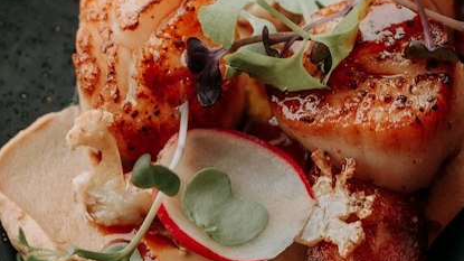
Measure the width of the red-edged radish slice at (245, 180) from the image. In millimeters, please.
32 mm

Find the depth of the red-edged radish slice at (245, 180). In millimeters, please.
483 mm

